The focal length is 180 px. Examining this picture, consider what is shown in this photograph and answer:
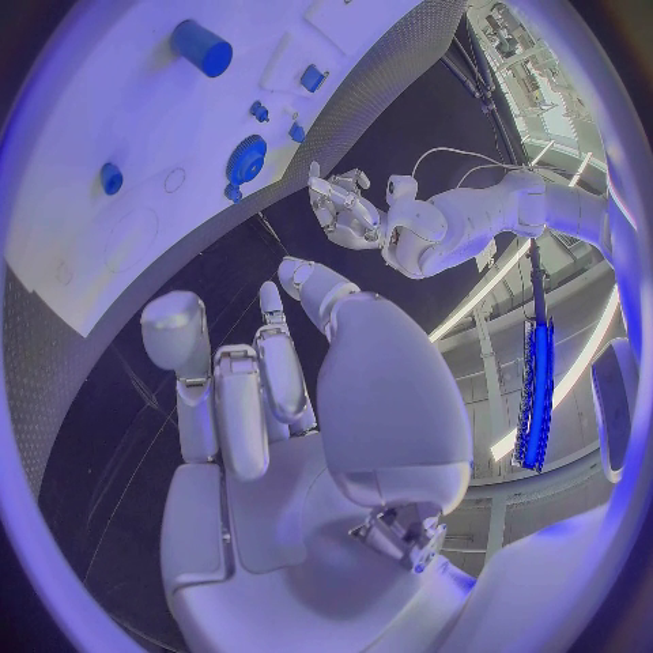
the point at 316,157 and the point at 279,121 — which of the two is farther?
the point at 316,157

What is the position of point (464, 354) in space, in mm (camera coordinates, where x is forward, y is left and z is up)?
(2264, -2167, -342)

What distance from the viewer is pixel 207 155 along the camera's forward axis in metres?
0.14

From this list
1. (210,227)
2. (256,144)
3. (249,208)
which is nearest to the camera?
(256,144)

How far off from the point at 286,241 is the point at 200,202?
73.4 centimetres

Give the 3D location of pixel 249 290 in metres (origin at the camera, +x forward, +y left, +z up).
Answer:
(0.836, 0.337, 0.136)

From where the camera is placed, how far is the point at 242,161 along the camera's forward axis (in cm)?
17.7

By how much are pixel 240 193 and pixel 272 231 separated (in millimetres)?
698

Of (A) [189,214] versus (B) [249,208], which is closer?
(A) [189,214]

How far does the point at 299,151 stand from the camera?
1.013ft

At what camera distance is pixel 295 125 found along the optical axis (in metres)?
0.21

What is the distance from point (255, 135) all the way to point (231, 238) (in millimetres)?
721

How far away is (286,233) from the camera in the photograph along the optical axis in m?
0.87

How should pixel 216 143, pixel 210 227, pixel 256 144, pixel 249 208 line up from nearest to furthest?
pixel 216 143 < pixel 256 144 < pixel 210 227 < pixel 249 208

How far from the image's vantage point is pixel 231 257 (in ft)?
2.58

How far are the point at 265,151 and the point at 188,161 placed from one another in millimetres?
112

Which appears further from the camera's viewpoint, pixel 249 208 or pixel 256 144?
pixel 249 208

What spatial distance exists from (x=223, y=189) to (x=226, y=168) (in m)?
0.04

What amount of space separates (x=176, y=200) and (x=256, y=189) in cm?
18.2

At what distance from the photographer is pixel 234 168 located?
0.18m

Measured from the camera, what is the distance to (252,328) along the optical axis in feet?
2.70

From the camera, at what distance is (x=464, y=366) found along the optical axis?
87.22 inches

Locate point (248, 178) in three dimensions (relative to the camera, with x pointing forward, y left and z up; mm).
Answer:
(204, 96, 157)
